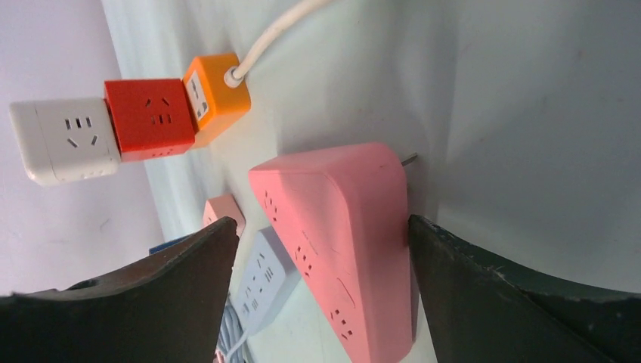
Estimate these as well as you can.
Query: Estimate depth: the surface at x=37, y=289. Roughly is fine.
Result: 76 centimeters.
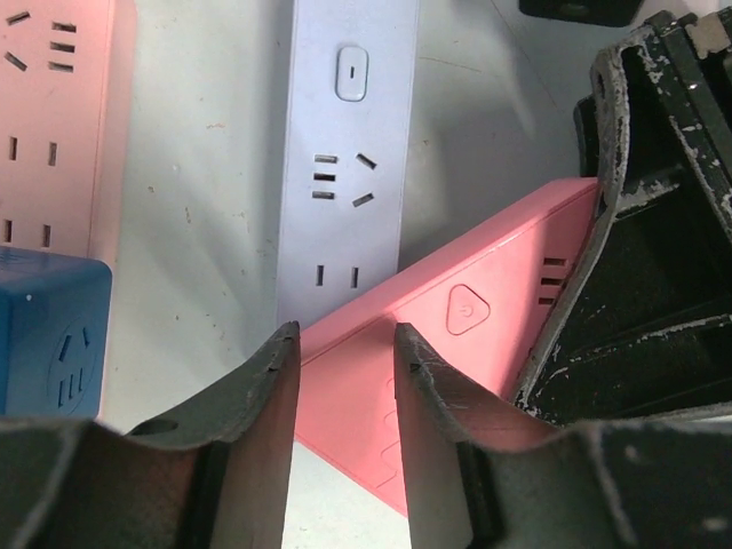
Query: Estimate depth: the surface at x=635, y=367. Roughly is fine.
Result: 14 centimeters.
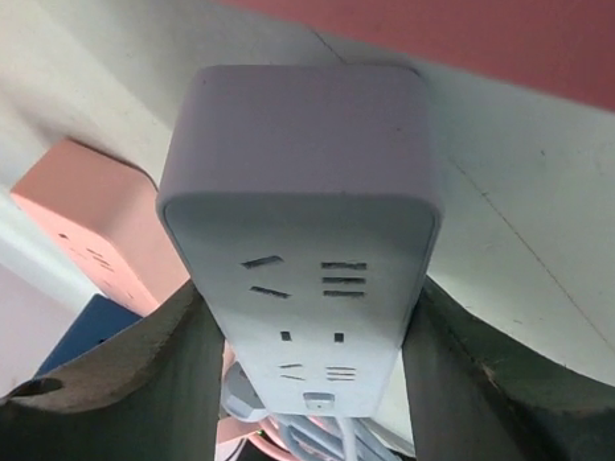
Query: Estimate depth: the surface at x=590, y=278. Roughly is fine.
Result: 12 centimeters.
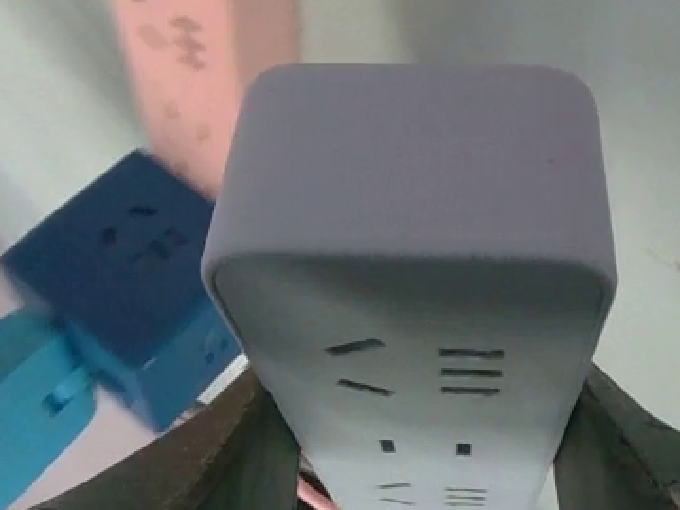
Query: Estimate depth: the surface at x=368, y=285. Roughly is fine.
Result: 8 centimeters.
